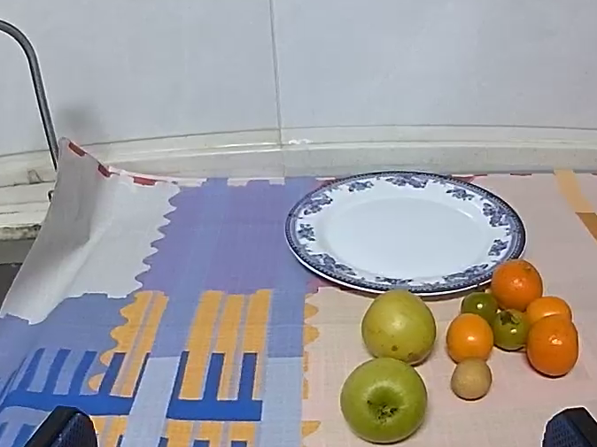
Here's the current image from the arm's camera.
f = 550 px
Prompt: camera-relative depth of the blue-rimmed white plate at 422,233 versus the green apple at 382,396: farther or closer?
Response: farther

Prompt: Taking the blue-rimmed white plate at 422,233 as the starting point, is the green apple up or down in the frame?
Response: down

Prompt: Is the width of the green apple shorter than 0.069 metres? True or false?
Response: true

